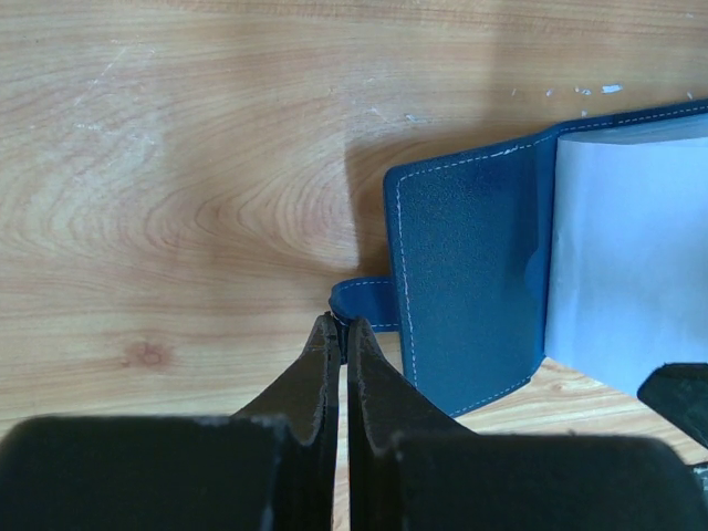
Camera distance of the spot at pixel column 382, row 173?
approximately 16.8 centimeters
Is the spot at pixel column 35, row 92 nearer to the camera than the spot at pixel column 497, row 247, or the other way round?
the spot at pixel column 35, row 92
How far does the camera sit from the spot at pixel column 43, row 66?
approximately 13.1 centimeters
